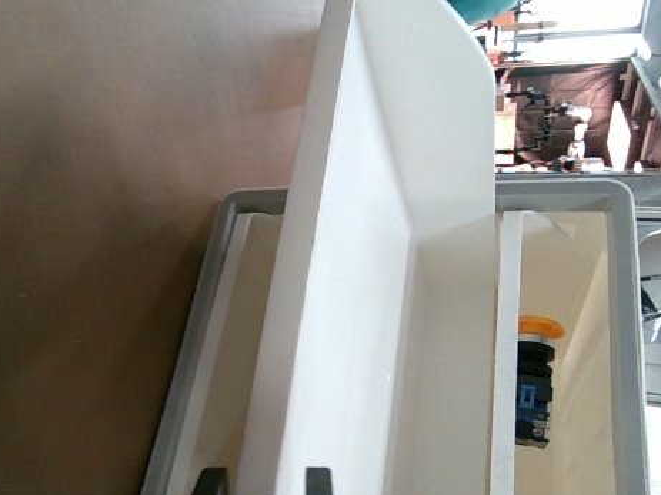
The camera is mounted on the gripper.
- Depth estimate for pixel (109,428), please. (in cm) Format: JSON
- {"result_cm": 30.9}
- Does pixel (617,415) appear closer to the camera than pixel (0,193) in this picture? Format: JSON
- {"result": false}
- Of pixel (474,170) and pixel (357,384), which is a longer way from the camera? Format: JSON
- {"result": "pixel (474,170)"}
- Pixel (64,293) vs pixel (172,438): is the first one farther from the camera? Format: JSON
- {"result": false}
